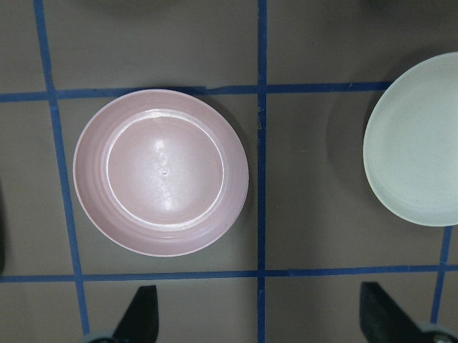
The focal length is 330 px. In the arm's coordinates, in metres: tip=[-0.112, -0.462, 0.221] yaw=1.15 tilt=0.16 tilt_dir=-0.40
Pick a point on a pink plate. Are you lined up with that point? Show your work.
Pink plate: at (161, 166)
Spot straight below the gripper: (240, 169)
Offset right in the picture ~ -0.094 m
Offset up in the picture ~ 0.004 m
Picture right, in the arm's axes = (cos(yaw), sin(yaw)) = (cos(1.15), sin(1.15)) = (0.408, 0.913)
Picture up, in the arm's axes = (-sin(yaw), cos(yaw)) = (-0.913, 0.408)
Move = offset right * picture right + offset up * picture up = -0.094 * (0.408, 0.913) + 0.004 * (-0.913, 0.408) = (-0.042, -0.084) m
New position = tip + move = (-0.112, -0.462) + (-0.042, -0.084) = (-0.154, -0.546) m
Distance to move = sqrt((-0.042)**2 + (-0.084)**2) = 0.094 m
Lined up (within 0.02 m)? 0.094 >= 0.02, so no
